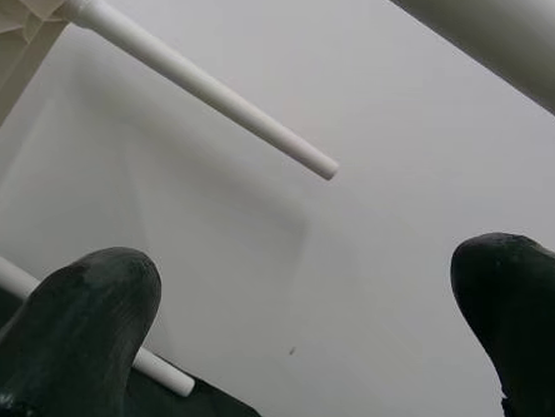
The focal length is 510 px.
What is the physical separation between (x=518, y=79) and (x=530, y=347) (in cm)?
13.3

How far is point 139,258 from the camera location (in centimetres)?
9.1

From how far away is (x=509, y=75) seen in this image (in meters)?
0.184

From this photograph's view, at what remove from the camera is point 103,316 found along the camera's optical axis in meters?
0.072

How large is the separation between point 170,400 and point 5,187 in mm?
362

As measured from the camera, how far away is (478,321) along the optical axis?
0.312 feet

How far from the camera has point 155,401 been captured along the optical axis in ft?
1.874

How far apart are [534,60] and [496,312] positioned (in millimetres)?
118

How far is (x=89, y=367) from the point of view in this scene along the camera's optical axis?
6.7cm

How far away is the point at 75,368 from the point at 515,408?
69 mm

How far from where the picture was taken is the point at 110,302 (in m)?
0.075

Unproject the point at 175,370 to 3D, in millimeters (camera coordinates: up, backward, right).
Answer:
(-203, -632, -130)

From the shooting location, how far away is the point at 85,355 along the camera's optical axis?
6.6 centimetres

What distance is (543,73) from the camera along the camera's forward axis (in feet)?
0.572

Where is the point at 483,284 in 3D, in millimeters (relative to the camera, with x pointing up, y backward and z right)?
(-14, -93, 37)

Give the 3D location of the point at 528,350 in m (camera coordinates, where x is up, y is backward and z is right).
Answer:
(-0.022, -0.079, 0.039)

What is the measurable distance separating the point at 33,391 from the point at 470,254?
3.07 inches
